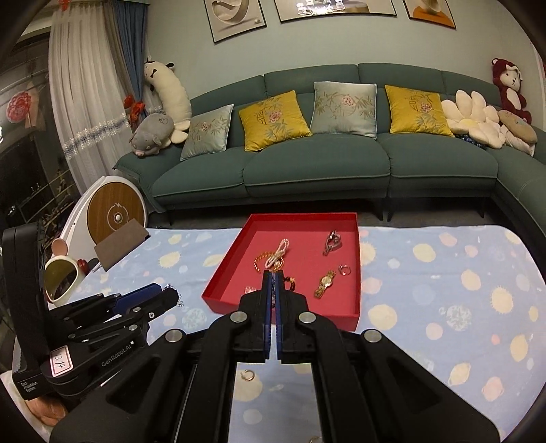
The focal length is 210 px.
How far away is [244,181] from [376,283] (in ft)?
2.771

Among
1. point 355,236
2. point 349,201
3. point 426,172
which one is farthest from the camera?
point 349,201

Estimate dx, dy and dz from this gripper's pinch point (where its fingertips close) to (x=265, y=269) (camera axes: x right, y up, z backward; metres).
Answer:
(-0.016, -0.057, -0.273)

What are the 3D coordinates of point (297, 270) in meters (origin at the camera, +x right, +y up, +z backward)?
(0.044, -0.093, -0.385)

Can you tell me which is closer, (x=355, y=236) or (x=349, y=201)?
(x=355, y=236)

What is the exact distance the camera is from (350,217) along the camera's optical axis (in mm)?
418

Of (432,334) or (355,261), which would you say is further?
(355,261)

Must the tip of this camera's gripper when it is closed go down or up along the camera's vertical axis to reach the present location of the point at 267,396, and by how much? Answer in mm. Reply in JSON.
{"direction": "down", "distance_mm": 191}

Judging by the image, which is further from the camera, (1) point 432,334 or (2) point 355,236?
(2) point 355,236

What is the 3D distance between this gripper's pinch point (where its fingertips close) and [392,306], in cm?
25.0

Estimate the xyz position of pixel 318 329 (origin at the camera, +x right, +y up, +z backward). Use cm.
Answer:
(1.7, -4.1, -7.1)

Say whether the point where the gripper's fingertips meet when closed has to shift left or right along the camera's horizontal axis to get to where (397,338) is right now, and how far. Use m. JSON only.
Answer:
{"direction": "right", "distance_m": 0.174}

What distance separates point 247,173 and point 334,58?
3.765 ft

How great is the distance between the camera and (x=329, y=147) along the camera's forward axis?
3.198 ft

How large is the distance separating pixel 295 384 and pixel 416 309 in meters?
0.212

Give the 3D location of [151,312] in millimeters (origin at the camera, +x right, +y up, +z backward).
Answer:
(-97, -73, -135)

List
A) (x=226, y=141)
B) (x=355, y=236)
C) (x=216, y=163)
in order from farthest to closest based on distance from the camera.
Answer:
(x=226, y=141)
(x=216, y=163)
(x=355, y=236)

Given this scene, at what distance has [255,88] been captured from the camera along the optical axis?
137.5cm

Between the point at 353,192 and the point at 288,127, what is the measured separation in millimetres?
575

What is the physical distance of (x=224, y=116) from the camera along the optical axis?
1.343m

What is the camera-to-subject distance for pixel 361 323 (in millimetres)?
262

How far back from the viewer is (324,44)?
1.124 meters

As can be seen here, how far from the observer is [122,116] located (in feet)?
4.142

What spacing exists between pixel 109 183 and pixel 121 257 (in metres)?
0.755

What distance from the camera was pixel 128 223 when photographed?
65.0 cm

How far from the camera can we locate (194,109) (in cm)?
159.1

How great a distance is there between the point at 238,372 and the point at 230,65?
6.347 ft
